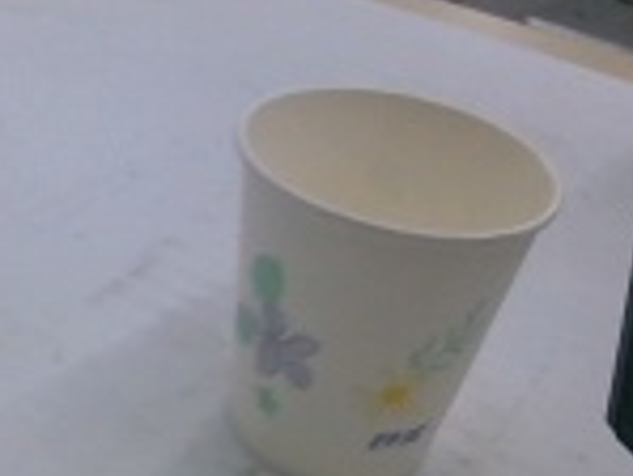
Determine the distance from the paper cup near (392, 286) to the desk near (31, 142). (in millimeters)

215mm

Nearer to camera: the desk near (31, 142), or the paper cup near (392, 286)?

the paper cup

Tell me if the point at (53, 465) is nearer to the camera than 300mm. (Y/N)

Y

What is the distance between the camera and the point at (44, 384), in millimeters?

239mm

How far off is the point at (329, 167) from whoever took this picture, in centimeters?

23.9cm

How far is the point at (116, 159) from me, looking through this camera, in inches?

14.1in

